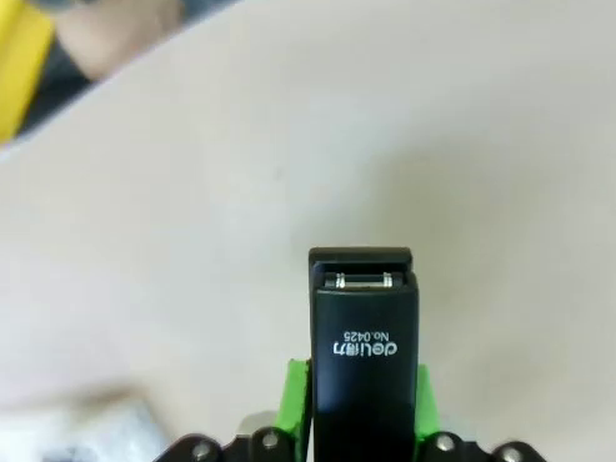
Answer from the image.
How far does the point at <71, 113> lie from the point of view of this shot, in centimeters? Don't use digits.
twenty-seven centimetres
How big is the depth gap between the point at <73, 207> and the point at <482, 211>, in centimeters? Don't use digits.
seven centimetres
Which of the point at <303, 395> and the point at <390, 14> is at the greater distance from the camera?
the point at <390, 14>
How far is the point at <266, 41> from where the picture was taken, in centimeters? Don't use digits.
twenty-three centimetres
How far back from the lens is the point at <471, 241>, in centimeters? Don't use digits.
twenty-three centimetres
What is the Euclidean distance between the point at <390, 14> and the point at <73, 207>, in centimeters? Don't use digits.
twenty-four centimetres
